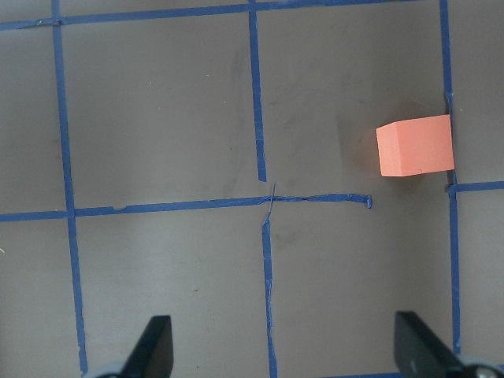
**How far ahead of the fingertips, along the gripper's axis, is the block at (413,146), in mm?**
246 millimetres

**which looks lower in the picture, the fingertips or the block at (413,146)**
The fingertips

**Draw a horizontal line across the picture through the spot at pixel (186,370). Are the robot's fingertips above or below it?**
Above

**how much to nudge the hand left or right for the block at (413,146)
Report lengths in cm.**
Right: 15.9 centimetres

